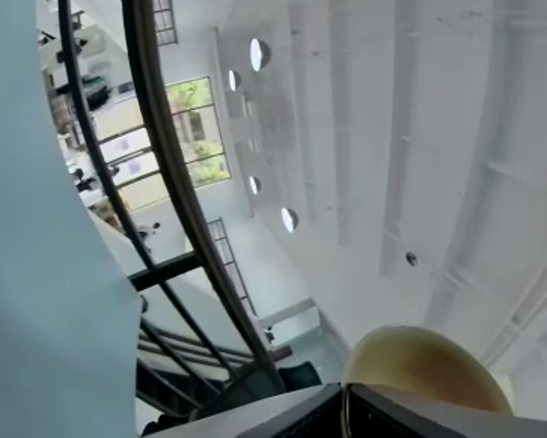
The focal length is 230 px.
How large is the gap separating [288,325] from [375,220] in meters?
3.19

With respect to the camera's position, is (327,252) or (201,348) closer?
(201,348)

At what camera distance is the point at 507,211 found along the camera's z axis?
1.65m

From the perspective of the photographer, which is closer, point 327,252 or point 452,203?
point 452,203

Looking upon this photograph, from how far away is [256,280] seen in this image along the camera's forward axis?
535.4cm

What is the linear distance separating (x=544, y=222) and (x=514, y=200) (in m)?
0.40

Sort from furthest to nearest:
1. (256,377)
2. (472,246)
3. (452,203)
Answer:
(452,203)
(472,246)
(256,377)

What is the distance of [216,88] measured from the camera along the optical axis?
687.1 cm

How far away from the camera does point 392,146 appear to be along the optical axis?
3.19 m

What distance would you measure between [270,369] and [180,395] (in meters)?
0.66

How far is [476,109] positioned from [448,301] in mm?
2752

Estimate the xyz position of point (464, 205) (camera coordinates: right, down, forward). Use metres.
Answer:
(2.186, -0.274, 2.096)

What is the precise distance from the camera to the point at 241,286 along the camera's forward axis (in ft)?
17.29

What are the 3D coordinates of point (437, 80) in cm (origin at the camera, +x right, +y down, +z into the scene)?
(190.0, -190.7, 230.1)

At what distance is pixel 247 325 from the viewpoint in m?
1.04

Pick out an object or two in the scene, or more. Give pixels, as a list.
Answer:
- bowl (430,363)

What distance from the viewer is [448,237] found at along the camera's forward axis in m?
2.56

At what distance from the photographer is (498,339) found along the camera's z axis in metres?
1.58
